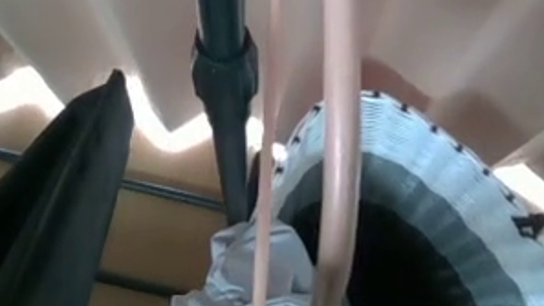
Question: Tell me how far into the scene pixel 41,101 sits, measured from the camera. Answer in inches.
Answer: Around 40.8 in.

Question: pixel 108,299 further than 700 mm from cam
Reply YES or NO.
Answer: YES.

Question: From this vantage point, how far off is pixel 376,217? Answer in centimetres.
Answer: Around 90.0 cm.

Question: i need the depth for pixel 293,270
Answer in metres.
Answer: Around 0.553 m.

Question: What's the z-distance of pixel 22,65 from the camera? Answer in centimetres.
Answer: Around 99.0 cm.

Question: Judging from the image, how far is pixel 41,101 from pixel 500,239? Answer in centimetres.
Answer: Around 77.4 cm.

